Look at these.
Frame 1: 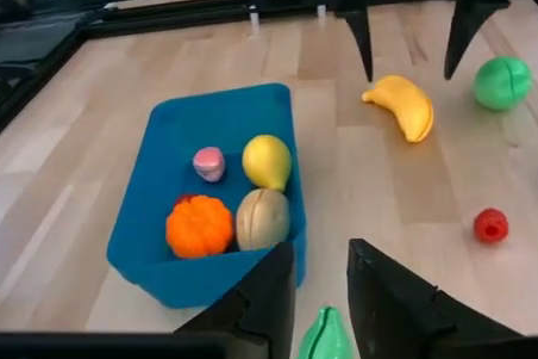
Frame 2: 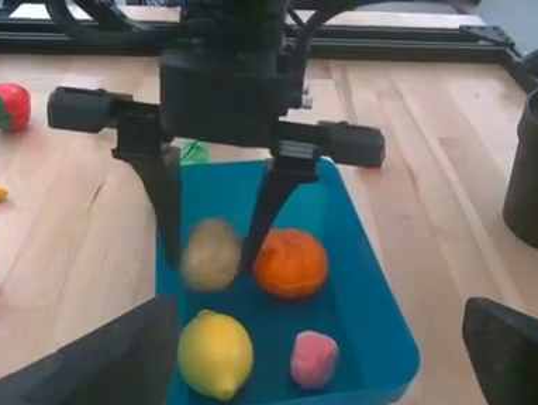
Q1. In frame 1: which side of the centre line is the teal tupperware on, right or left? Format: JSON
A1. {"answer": "left"}

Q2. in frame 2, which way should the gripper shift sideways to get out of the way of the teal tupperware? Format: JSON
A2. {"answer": "left"}

